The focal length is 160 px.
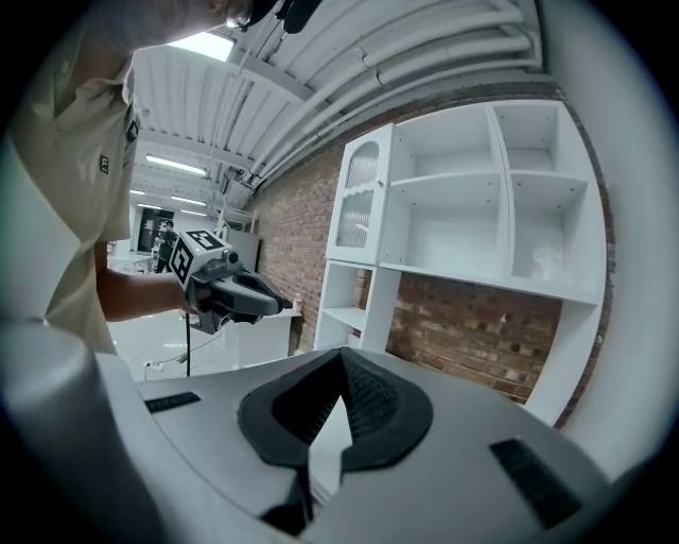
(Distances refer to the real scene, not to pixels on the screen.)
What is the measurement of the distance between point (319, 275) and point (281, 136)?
1675mm

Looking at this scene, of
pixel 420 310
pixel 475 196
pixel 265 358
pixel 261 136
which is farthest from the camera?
pixel 261 136

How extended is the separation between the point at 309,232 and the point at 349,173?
0.899 meters

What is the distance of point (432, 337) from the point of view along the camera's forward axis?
67.5 centimetres

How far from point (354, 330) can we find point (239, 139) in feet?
10.683

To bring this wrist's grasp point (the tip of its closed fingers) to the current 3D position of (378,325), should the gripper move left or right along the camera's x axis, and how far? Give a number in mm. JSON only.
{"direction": "right", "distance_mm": 149}

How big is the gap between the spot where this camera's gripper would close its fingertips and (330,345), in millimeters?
803

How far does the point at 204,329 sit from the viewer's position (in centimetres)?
20.9

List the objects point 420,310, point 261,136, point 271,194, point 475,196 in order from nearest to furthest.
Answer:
point 475,196, point 420,310, point 261,136, point 271,194

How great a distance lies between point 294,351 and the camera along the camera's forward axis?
151.0cm

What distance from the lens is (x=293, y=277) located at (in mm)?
1655

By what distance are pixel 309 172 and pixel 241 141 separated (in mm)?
1681

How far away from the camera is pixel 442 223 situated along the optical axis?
632mm

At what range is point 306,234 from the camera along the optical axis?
5.175 feet

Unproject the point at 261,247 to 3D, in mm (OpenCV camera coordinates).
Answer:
(-1364, -372, 2536)

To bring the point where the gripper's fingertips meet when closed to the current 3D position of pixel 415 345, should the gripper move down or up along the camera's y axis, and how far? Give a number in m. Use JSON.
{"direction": "down", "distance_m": 0.335}

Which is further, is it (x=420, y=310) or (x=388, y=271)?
(x=420, y=310)

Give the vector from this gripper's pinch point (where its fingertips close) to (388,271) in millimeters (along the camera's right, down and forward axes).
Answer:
(187, -44, 498)

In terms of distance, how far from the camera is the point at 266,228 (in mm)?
2457

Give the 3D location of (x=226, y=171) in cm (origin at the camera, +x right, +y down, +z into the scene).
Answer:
(-262.2, -220.9, 284.5)

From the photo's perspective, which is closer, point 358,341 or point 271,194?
point 358,341

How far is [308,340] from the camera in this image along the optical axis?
4.488 ft

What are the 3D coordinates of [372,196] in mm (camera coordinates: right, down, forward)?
(125, -296, 612)

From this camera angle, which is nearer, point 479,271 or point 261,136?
point 479,271

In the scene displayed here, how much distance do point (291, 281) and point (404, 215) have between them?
53.62 inches

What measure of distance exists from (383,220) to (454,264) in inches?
14.03

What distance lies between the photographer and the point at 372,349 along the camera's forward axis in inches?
23.75
